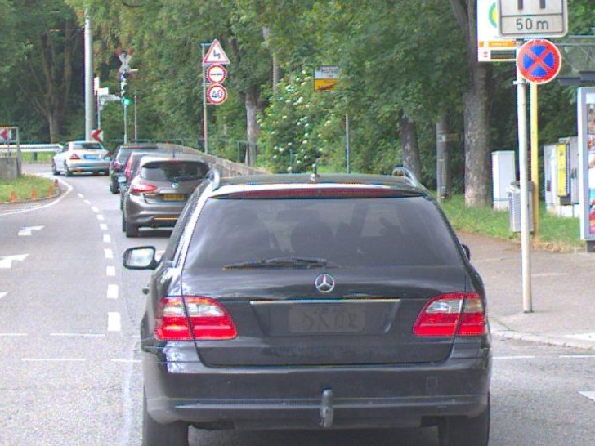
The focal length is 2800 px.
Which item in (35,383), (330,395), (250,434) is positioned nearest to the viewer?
(330,395)

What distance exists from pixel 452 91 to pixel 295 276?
38.5 meters

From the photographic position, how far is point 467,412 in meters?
13.3

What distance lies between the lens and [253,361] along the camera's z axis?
13.1 meters

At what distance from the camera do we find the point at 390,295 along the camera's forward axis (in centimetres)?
1313

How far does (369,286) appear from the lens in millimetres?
13180

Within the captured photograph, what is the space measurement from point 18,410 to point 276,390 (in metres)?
4.26

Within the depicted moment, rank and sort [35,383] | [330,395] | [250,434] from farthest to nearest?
[35,383], [250,434], [330,395]

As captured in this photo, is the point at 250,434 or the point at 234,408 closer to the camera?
the point at 234,408

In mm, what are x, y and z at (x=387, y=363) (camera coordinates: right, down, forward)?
(423, 651, 13112)

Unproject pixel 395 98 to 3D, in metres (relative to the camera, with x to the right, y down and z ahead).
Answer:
(2.13, -2.67, 60.48)

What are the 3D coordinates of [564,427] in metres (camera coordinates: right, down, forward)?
(1.54, 1.17, 16.15)

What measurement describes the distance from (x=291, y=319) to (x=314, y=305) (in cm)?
15

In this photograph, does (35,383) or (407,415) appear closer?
(407,415)

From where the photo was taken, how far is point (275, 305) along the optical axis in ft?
42.7

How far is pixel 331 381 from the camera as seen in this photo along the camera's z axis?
13.1m

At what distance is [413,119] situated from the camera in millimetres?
61669

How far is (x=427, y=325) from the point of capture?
13.1 m

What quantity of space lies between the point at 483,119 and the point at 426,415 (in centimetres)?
4909

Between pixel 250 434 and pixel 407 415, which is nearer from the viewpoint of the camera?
pixel 407 415

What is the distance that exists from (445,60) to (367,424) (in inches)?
1507

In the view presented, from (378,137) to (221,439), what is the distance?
5527cm

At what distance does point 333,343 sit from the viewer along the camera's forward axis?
13065 millimetres
